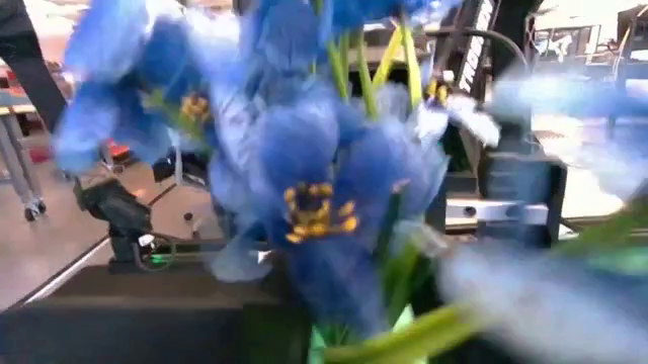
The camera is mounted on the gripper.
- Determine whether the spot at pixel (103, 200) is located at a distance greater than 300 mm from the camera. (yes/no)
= yes
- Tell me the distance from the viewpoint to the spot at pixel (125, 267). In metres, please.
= 0.541
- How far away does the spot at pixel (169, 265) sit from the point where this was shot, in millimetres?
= 536
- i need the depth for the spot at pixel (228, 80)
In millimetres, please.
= 88
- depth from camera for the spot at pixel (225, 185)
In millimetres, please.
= 88
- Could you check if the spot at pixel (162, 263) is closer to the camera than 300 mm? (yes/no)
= no
